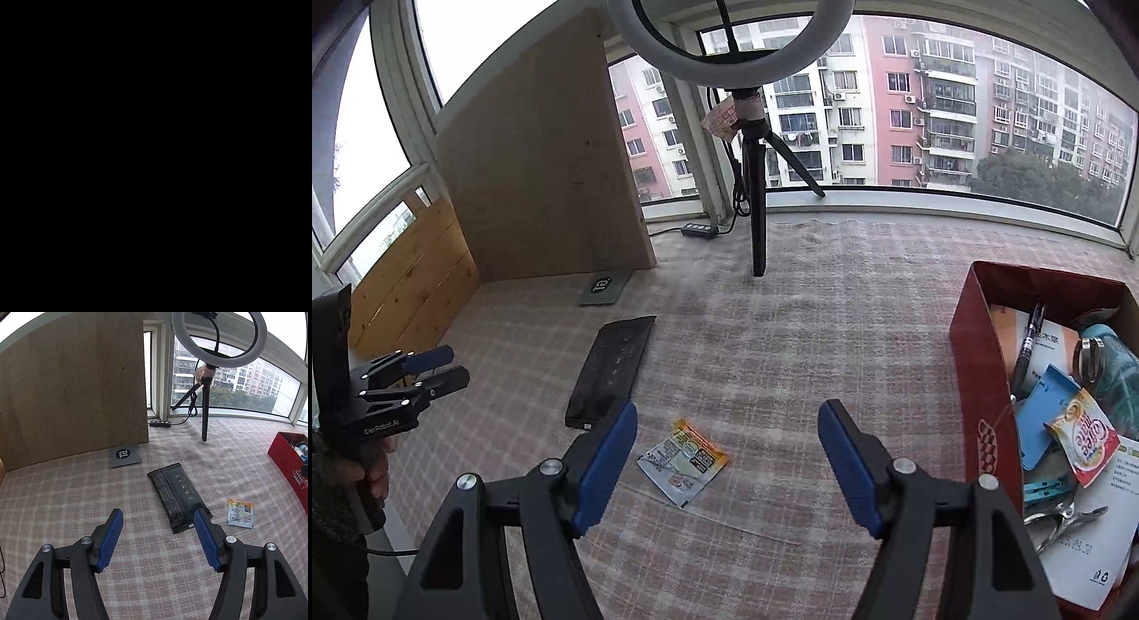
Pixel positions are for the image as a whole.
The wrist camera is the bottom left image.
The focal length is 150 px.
depth from camera for the spot at pixel (193, 396)
Measure in mm. Digits only.
Answer:
380
camera distance: the long black pack at (179, 498) less than the spot at pixel (146, 365)? Yes or no?
Answer:
Yes.
How far off is the spot at pixel (142, 375) from whoever took this picture (mm)? Digits only.
Answer:
297
Find the distance between the spot at pixel (54, 519) and the camera. Measure in mm. Digits only.
Answer:
239
what is distance between the long black pack at (179, 498) and the spot at pixel (97, 472)
Measure in mm. Digits only.
Answer:
195
At what distance from the camera does the spot at pixel (41, 479) appear (mm)? Digits only.
Answer:
311
Please determine how far apart the spot at pixel (142, 375) and the spot at pixel (41, 479) are. Measure in mm. Digits only.
Answer:
372
